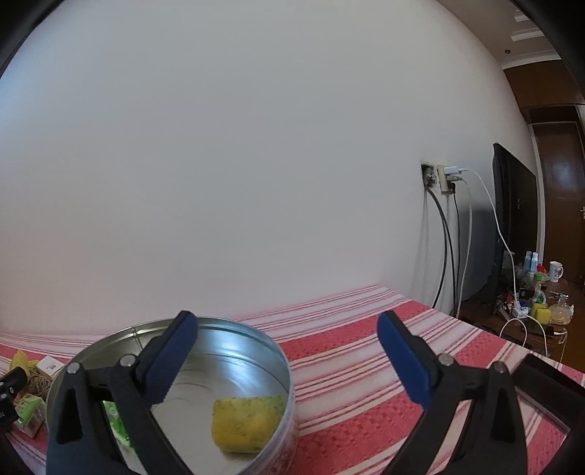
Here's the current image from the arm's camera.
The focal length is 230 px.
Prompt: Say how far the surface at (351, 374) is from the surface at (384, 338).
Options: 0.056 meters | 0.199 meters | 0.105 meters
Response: 0.199 meters

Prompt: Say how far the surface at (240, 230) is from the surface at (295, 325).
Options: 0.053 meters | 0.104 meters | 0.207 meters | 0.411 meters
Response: 0.207 meters

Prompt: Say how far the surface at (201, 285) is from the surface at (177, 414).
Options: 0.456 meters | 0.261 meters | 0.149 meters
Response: 0.261 meters

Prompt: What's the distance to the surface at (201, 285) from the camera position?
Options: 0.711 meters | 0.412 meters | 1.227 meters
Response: 0.412 meters

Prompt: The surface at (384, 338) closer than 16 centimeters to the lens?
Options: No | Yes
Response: Yes

